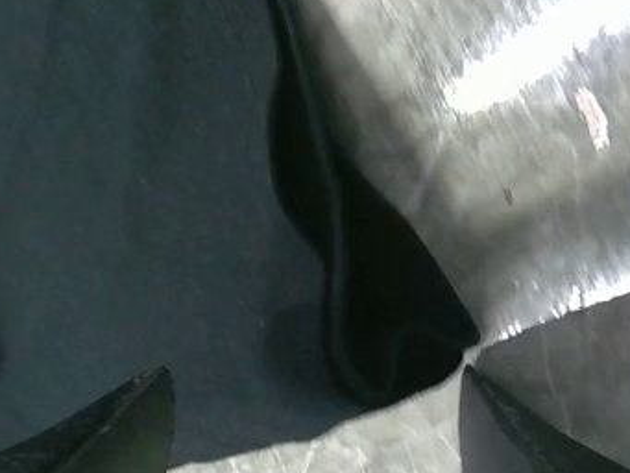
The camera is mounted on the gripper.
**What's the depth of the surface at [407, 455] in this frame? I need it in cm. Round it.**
About 17 cm from the camera.

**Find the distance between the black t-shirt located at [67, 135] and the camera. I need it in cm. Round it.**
About 24 cm from the camera.

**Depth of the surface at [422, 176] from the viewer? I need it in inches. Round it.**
About 5 in from the camera.

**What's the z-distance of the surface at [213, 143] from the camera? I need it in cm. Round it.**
Approximately 18 cm.

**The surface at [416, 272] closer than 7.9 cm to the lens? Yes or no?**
no

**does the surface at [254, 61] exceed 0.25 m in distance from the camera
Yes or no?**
no

